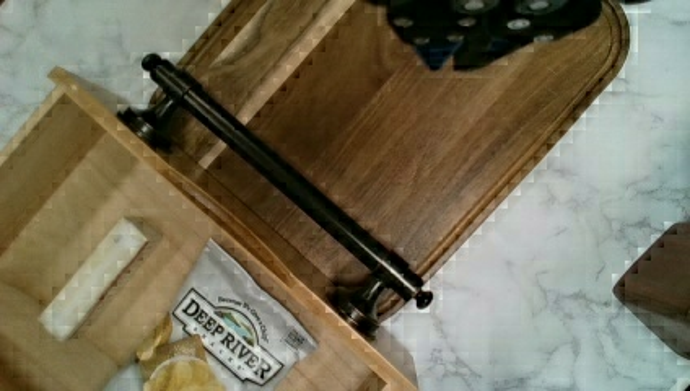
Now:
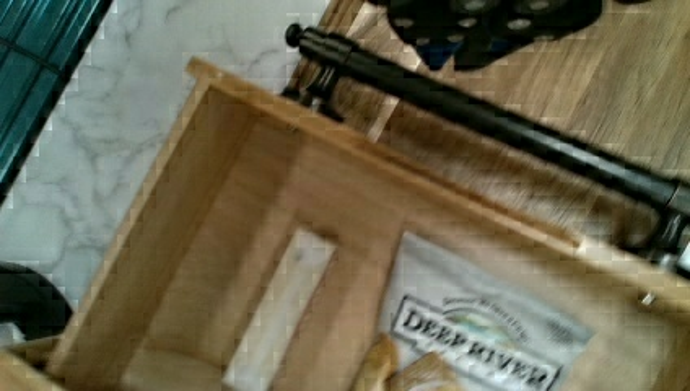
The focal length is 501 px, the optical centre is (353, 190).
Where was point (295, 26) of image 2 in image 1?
[152, 56]
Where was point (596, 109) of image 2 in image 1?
[383, 178]
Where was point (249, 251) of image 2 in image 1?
[89, 221]
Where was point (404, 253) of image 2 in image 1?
[205, 255]
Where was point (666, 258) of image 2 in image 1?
[355, 312]
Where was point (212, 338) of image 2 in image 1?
[45, 282]
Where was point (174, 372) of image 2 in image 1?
[10, 301]
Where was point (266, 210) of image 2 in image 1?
[110, 192]
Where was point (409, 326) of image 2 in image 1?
[186, 312]
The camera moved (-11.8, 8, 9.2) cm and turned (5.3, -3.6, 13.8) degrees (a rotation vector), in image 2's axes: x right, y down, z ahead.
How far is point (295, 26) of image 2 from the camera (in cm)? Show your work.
Same point in image 1: (152, 56)
Lens distortion: small
Without the rotation = (152, 56) rotated by (-5.3, 3.6, -13.8) degrees = (171, 152)
Disparity in y = 152 - 26 = 126 px
Pixels from centre = 152 - 190 = -38 px
Depth = (focal length * move down - pixels from centre * move ahead) / disparity = (501 * 8 - (-38) * 9.2) / 126 = (4008 - (-349.6)) / 126 = 4357.6 / 126 = 34.6 cm
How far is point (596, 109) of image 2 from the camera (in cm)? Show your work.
Same point in image 1: (383, 178)
Lens distortion: small
Without the rotation = (383, 178) rotated by (-5.3, 3.6, -13.8) degrees = (416, 213)
Disparity in x = 416 - 596 = -180 px
Pixels from centre = 416 - 353 = 63 px
Depth = (focal length * move right - pixels from centre * move ahead) / disparity = (501 * (-11.8) - 63 * 9.2) / (-180) = (-5911.8 - 579.6) / (-180) = -6491.4 / (-180) = 36.1 cm
